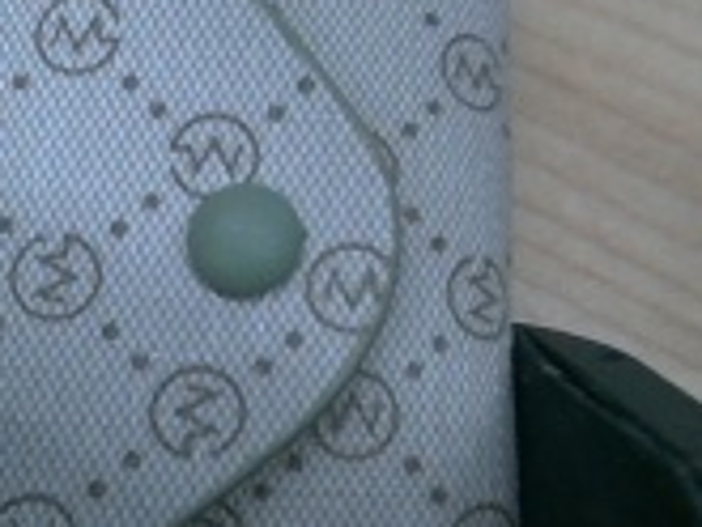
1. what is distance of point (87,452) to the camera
The depth is 73 millimetres.
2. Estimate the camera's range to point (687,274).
125 millimetres from the camera.
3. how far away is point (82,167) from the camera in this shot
Depth: 77 millimetres.
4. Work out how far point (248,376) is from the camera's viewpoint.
It's roughly 76 millimetres from the lens.
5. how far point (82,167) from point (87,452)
Best guess: 24 millimetres.
